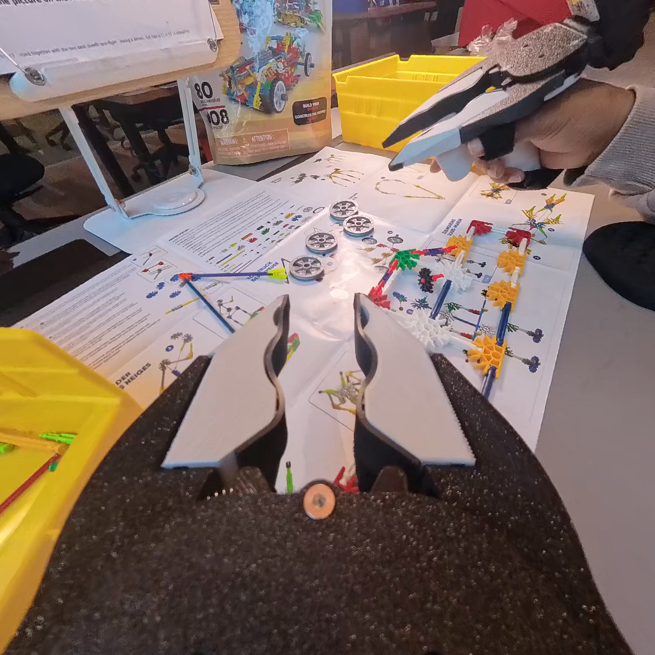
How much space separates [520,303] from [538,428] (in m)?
0.12

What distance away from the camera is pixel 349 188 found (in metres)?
0.41

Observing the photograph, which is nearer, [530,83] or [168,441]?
[168,441]

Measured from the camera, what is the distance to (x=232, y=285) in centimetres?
28.8

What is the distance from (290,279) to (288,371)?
0.11 meters

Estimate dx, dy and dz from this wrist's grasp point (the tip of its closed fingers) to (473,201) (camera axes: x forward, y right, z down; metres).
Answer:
(0.217, 0.196, -0.155)

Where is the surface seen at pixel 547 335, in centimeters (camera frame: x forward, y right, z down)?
(22.6, 18.1, 0.7)

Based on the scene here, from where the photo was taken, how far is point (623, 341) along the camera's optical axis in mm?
217

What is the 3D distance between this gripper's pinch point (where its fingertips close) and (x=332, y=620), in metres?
0.13

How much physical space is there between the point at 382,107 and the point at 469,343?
45.2cm

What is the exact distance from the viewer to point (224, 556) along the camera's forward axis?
0.147 ft

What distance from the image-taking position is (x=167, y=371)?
225mm

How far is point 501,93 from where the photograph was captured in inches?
8.87

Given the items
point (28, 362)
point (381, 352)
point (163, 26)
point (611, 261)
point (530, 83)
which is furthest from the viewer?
point (163, 26)

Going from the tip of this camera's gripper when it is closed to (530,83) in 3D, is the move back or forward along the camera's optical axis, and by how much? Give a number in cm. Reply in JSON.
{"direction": "forward", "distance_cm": 6.2}

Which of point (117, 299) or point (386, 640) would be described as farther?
point (117, 299)

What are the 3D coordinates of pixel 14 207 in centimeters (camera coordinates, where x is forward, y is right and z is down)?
(211.3, -240.6, -91.9)

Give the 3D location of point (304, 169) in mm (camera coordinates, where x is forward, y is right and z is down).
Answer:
(473, -40, -273)

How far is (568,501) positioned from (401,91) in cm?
53.9

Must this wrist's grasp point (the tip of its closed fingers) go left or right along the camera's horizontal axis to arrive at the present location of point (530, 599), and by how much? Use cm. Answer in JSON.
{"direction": "right", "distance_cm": 3.0}

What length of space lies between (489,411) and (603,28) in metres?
0.31

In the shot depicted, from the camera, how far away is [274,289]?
0.28 metres

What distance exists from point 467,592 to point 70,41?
441mm

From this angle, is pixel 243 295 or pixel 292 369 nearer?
pixel 292 369

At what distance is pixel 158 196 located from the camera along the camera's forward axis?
16.65 inches

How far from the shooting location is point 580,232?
0.31 m

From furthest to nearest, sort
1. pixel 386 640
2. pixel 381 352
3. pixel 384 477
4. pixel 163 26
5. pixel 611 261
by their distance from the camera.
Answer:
pixel 163 26, pixel 611 261, pixel 381 352, pixel 384 477, pixel 386 640
